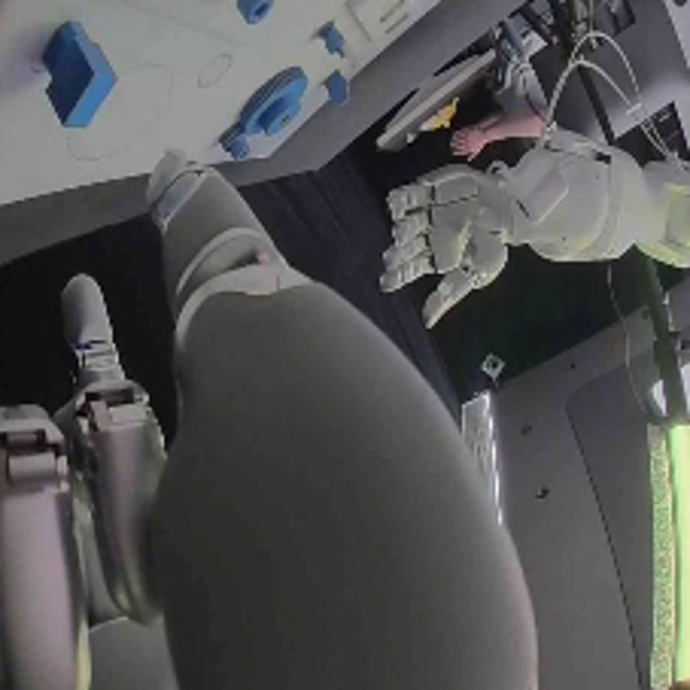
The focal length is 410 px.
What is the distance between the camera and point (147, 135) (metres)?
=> Roughly 0.212 m.
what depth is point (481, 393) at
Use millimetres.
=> Depth: 2896 mm.
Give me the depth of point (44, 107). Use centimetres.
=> Around 12.5 cm.
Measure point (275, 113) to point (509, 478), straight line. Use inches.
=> Just about 91.7 in.
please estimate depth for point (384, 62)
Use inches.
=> About 17.8 in.
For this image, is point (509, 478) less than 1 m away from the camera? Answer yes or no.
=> no
